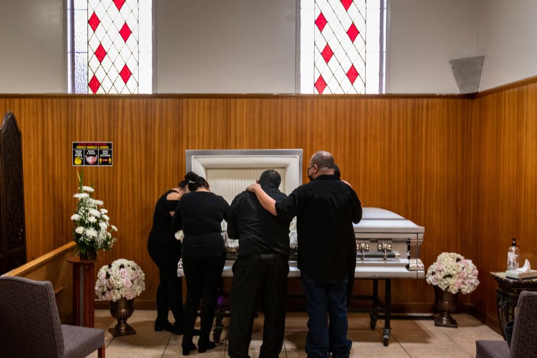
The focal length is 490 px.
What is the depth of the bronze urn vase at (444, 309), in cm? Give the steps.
Opposite edges: (446, 290), (444, 327)
Actual span ≈ 33.7 cm
Span in the image = sqrt((446 - 444)^2 + (327 - 290)^2) = 37 px
Distance = focal length * actual span / span in the image = 490 * 33.7 / 37 = 446.3 cm
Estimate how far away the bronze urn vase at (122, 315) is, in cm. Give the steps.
Opposite edges: (122, 298), (122, 336)
Actual span ≈ 33.5 cm
Span in the image = 336 - 298 = 38 px
Distance = focal length * actual span / span in the image = 490 * 33.5 / 38 = 432.0 cm
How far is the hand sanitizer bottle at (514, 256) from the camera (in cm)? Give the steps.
Opposite edges: (513, 238), (513, 270)
Actual span ≈ 26.1 cm
Span in the image = 270 - 238 = 32 px
Distance = focal length * actual span / span in the image = 490 * 26.1 / 32 = 399.7 cm
